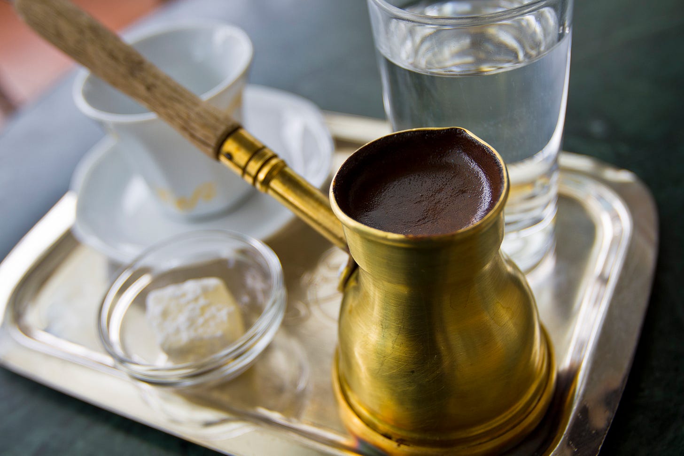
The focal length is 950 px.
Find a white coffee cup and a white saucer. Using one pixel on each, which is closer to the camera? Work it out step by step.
White coffee cup: pixel (157, 139), depth ≈ 35.5 cm
White saucer: pixel (141, 217), depth ≈ 39.5 cm
Compare the depths: 35.5 < 39.5
Closer: white coffee cup
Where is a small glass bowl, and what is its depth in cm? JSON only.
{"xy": [183, 266], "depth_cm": 36.0}
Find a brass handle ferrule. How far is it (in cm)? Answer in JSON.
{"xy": [280, 183], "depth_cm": 29.2}
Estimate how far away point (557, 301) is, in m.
0.33
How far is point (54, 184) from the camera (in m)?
0.44
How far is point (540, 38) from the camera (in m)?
0.29
